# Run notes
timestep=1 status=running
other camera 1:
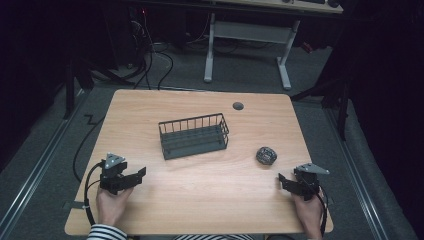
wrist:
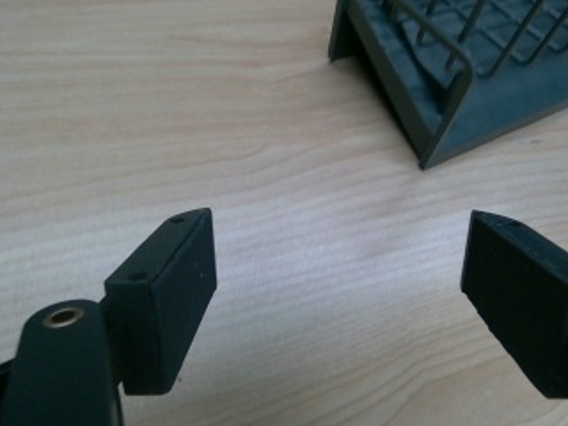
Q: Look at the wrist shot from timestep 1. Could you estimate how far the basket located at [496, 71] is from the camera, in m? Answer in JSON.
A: {"answer_m": 0.201}
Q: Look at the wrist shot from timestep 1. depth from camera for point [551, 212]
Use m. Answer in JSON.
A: {"answer_m": 0.188}
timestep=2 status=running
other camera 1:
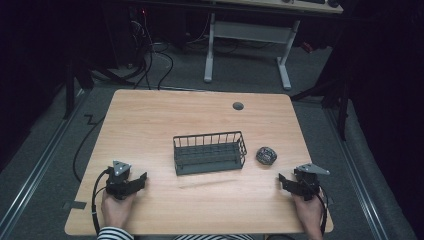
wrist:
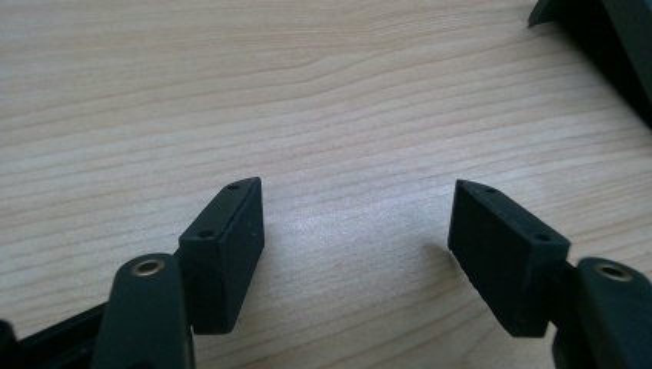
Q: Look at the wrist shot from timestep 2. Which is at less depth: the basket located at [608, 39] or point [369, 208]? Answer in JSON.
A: {"answer": "point [369, 208]"}
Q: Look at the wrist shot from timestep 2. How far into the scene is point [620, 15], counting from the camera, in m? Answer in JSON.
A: {"answer_m": 0.136}
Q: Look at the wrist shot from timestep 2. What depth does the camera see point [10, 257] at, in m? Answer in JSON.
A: {"answer_m": 0.102}
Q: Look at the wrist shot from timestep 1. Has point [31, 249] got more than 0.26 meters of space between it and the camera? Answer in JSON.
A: {"answer": false}
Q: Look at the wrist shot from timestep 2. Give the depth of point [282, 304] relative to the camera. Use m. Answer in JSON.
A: {"answer_m": 0.100}
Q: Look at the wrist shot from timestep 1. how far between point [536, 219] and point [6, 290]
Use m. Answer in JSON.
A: {"answer_m": 0.232}
